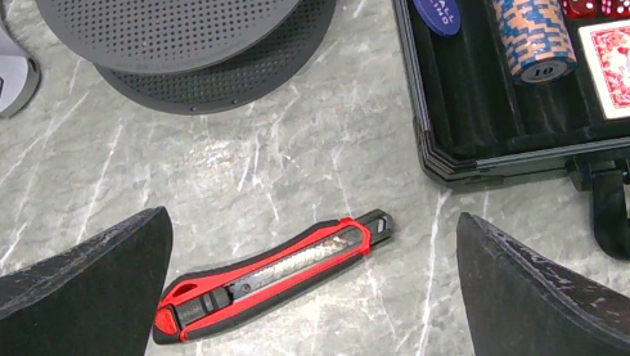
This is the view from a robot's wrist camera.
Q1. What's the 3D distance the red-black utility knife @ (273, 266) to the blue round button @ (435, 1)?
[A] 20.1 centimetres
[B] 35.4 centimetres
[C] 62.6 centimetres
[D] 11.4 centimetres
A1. [A] 20.1 centimetres

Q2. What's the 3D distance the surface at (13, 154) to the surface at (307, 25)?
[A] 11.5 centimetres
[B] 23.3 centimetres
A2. [B] 23.3 centimetres

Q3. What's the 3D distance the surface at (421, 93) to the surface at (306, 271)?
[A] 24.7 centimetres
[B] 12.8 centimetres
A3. [B] 12.8 centimetres

